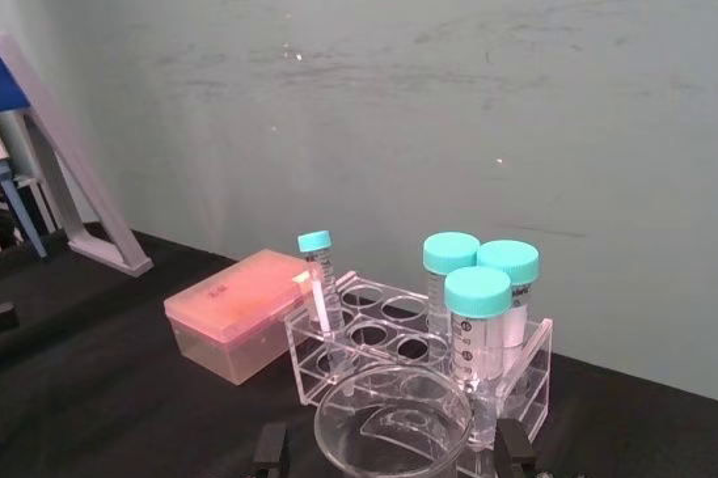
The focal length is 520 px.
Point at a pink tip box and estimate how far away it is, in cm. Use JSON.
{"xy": [226, 320], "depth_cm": 39.4}
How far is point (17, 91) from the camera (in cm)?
52.2
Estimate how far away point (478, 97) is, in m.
0.64
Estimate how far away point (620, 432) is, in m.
0.32
